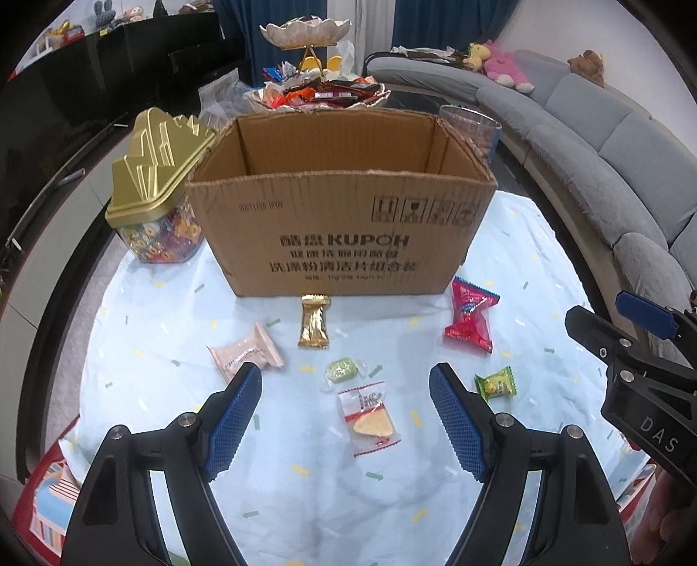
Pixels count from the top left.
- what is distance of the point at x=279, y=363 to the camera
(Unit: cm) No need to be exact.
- ~23cm
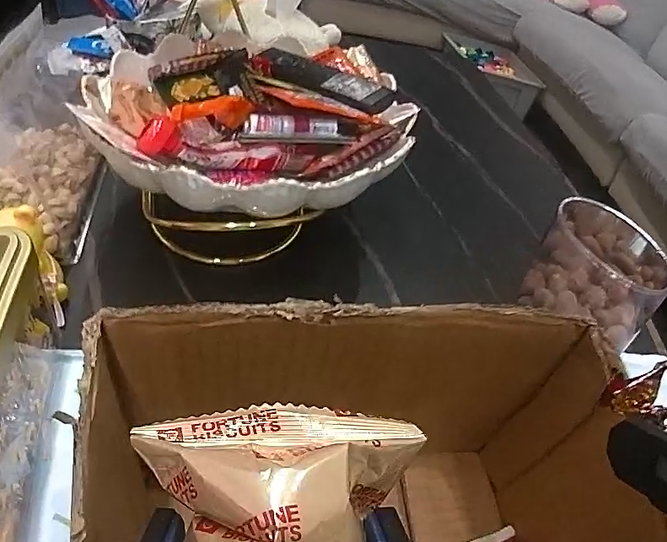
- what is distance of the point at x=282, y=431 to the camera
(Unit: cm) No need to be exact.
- ~11cm
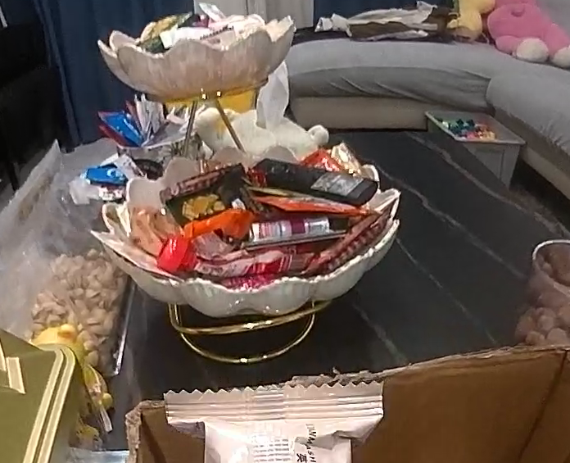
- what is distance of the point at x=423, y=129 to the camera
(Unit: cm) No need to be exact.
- ~187cm
